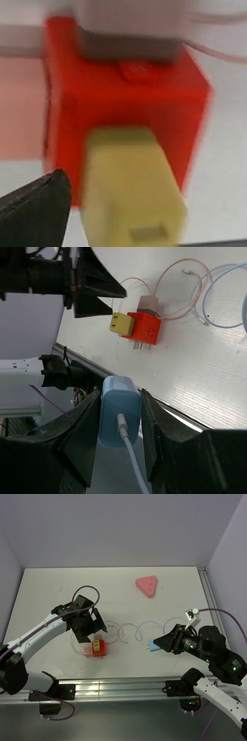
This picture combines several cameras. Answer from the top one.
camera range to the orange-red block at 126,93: 0.18 m
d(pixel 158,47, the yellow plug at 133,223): 0.07 m
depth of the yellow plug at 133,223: 0.16 m
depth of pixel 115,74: 0.19 m
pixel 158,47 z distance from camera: 0.19 m
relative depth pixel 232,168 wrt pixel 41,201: 0.18 m
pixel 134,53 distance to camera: 0.19 m
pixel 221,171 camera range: 0.31 m
